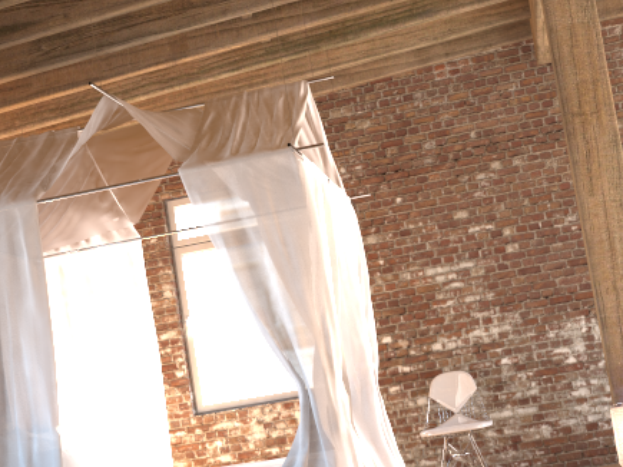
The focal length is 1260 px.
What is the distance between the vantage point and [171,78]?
364 inches

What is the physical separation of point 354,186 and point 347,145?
1.12 feet

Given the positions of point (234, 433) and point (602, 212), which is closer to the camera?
point (602, 212)

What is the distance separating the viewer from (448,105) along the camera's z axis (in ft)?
33.1

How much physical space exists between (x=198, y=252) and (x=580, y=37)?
417 centimetres

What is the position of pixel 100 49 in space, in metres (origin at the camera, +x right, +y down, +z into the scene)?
(-1.34, -1.16, 8.10)

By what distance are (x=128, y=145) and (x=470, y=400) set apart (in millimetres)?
3513

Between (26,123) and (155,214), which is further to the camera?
(155,214)

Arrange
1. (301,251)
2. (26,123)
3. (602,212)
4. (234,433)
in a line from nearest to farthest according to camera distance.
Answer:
1. (301,251)
2. (602,212)
3. (26,123)
4. (234,433)

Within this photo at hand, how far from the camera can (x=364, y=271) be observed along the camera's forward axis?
8.21m

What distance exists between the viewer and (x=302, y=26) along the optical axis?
8.50 m

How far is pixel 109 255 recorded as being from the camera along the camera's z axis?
864cm

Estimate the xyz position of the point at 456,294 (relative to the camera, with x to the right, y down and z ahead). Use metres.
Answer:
(1.14, 0.48, 9.90)

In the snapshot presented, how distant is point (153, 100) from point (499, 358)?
335 cm

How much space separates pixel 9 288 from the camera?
6.81 metres

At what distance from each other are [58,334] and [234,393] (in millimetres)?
1991

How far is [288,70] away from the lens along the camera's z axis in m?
9.69

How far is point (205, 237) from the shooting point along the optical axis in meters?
10.4

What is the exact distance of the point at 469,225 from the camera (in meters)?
9.95

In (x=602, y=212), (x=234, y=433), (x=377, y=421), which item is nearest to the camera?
(x=602, y=212)

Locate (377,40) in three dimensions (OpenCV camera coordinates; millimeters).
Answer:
(489, -1440, 9591)

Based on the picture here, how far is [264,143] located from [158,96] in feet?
10.7

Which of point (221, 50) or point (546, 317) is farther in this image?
point (546, 317)
